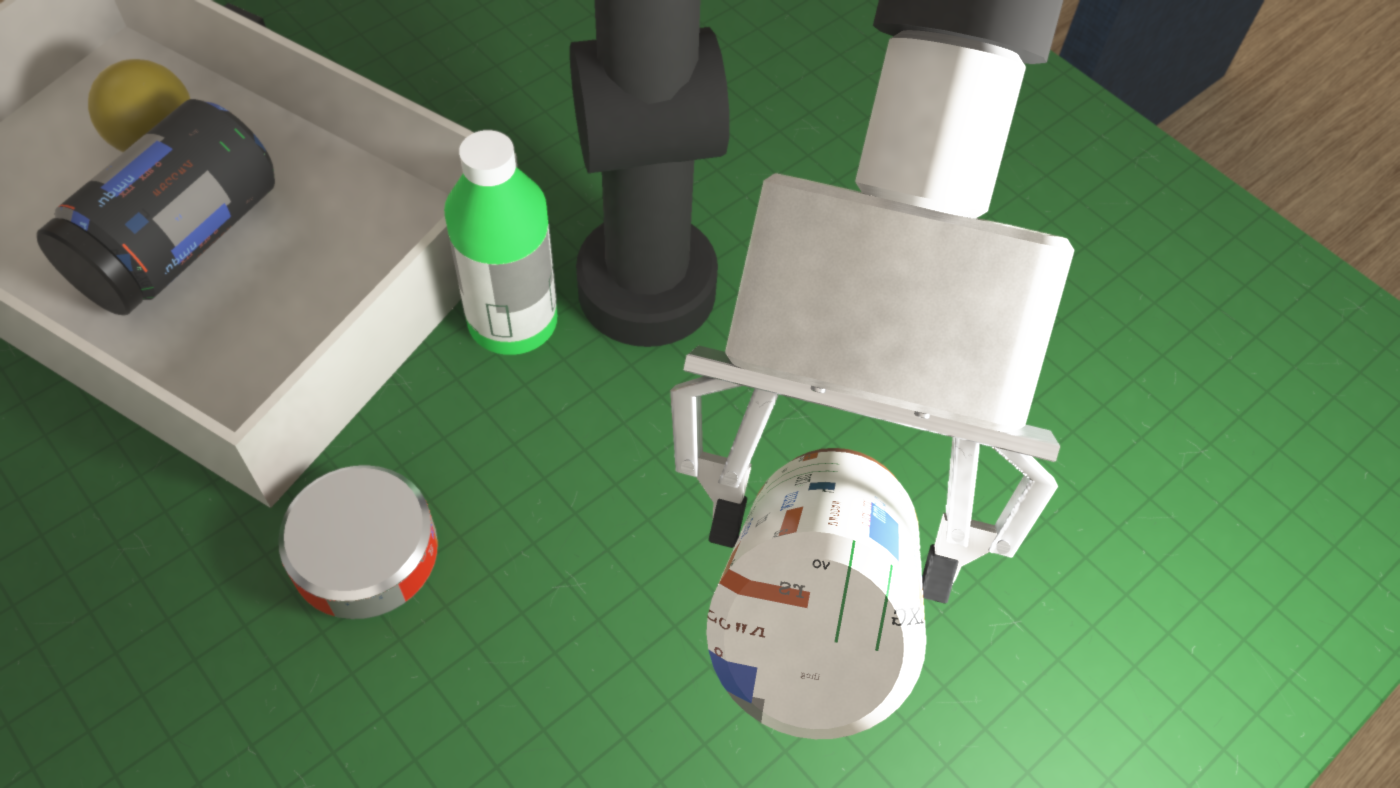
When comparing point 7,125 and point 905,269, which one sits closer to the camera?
point 905,269

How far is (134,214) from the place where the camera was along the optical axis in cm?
75.2

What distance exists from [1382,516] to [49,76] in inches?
38.23

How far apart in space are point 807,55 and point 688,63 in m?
0.349

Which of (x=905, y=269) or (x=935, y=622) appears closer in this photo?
(x=905, y=269)

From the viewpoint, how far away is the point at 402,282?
74.2 cm

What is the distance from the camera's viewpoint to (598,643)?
2.276ft

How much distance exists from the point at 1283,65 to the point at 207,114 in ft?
6.911

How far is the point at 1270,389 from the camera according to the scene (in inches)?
31.73

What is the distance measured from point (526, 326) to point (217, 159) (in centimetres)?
22.8

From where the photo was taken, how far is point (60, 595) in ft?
2.285

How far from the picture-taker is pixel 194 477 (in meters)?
0.740

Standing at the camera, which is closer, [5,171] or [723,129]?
[723,129]

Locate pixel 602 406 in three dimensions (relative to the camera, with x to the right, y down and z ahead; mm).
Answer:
(-62, 8, 778)

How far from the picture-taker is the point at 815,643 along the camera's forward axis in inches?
13.83

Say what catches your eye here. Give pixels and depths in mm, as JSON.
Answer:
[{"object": "jar", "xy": [822, 599], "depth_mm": 349}, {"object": "can", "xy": [358, 542], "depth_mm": 683}]

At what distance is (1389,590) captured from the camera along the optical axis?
73.1cm

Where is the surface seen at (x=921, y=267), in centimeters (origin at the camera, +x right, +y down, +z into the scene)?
(6.9, -3.9, 37.6)
